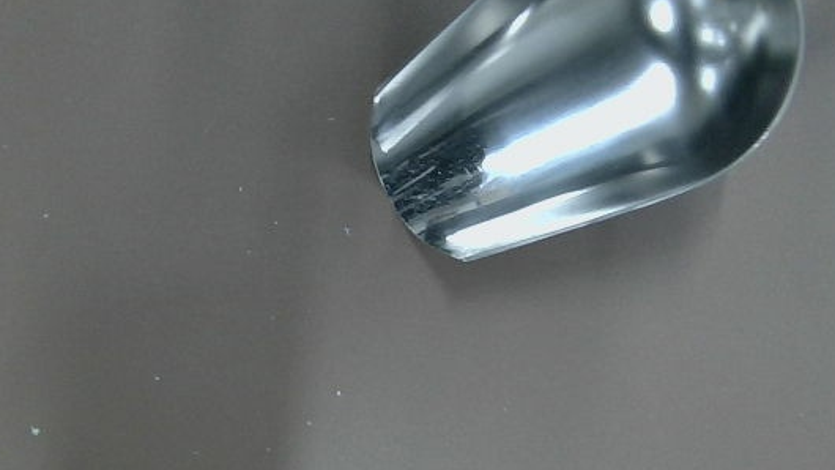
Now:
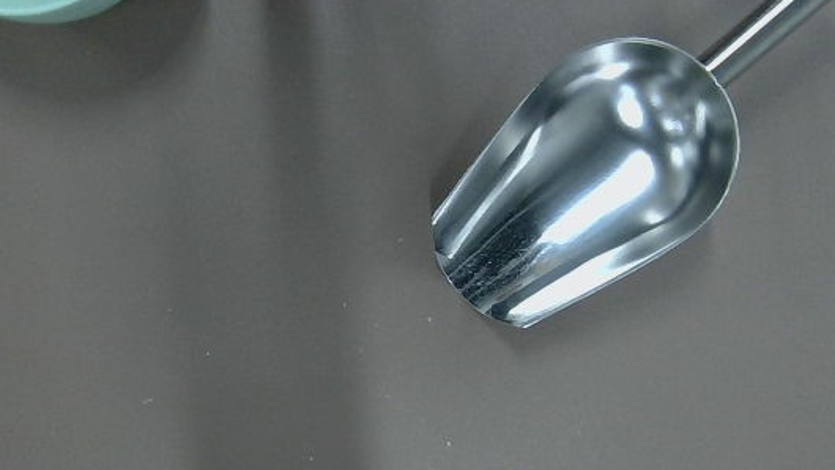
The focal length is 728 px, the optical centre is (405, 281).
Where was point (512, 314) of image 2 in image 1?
[452, 243]
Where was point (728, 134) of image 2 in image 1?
[785, 62]
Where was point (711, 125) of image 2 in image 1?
[765, 44]
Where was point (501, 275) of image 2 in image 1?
[445, 190]
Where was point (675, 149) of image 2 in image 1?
[708, 70]
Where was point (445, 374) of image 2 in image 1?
[351, 305]
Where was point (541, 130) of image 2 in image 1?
[540, 5]
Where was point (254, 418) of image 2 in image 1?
[93, 312]
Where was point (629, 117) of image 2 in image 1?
[657, 15]
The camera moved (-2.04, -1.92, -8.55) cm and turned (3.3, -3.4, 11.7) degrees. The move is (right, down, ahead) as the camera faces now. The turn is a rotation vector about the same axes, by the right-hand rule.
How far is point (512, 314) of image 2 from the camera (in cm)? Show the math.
In image 1: (452, 243)
Lens distortion: small
Without the rotation = (452, 243) rotated by (-3.3, 3.4, -11.7) degrees = (491, 271)
Parallax in y = 271 − 314 = -43 px
Pixels from centre = 271 − 281 = -10 px
Depth = (focal length × move down − pixels from centre × move ahead) ÷ parallax = (728 × (-1.92) − (-10) × (-8.55)) ÷ (-43) = (-1397.76 − 85.5) ÷ (-43) = -1483.26 ÷ (-43) = 34.5 cm
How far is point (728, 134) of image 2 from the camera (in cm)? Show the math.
In image 1: (785, 62)
Lens distortion: small
Without the rotation = (785, 62) rotated by (-3.3, 3.4, -11.7) degrees = (784, 23)
Parallax in y = 23 − 134 = -111 px
Pixels from centre = 23 − 281 = -258 px
Depth = (focal length × move down − pixels from centre × move ahead) ÷ parallax = (728 × (-1.92) − (-258) × (-8.55)) ÷ (-111) = (-1397.76 − 2205.9) ÷ (-111) = -3603.66 ÷ (-111) = 32.5 cm
